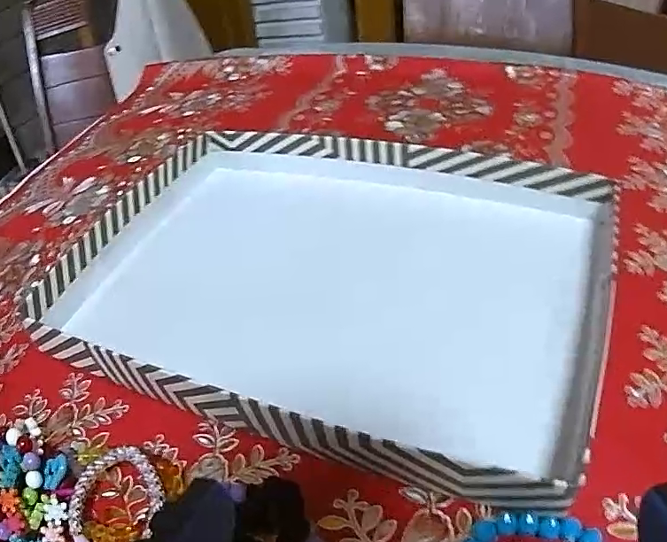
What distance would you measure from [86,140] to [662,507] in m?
0.687

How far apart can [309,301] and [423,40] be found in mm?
944

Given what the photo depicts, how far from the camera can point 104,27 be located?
1.047m

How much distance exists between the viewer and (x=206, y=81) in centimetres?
69.1

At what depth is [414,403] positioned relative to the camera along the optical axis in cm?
25.4

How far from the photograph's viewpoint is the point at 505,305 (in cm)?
29.4

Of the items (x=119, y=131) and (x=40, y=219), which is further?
(x=119, y=131)

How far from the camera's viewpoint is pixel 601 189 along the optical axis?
1.067ft

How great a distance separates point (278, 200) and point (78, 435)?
0.733 feet

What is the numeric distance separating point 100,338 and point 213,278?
85 mm

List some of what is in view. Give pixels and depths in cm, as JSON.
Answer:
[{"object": "shallow tray", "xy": [243, 408], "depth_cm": 23.3}]

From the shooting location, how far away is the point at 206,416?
260 millimetres

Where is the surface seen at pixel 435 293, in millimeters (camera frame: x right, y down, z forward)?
(59, 13, 309)

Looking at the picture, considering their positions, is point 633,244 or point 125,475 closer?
point 125,475

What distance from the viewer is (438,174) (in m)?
0.379

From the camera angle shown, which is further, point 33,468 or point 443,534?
point 33,468

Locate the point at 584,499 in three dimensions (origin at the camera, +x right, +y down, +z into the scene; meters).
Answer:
(0.107, 0.098, 0.201)

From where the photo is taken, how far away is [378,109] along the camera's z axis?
53.0 centimetres
